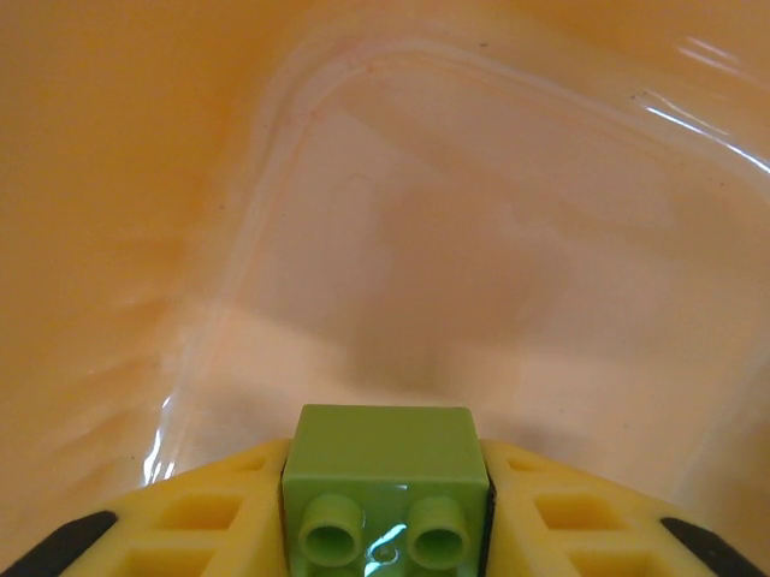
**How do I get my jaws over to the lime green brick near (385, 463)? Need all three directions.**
0 mm right; 15 mm up; 14 mm back

